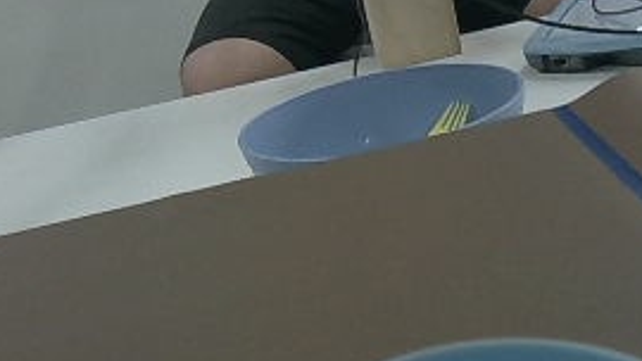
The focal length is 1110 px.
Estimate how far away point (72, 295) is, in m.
0.53
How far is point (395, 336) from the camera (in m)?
0.43
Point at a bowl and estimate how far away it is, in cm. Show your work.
Position in the image: (379, 110)
Endpoints: (238, 141), (521, 79)
Apparent size = √((521 − 238)² + (141 − 79)²) = 290 px
Actual size ≈ 19.9 cm
Depth = focal length × actual size / apparent size = 1110 × 19.9 / 290 = 76.2 cm
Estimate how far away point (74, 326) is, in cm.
49.7
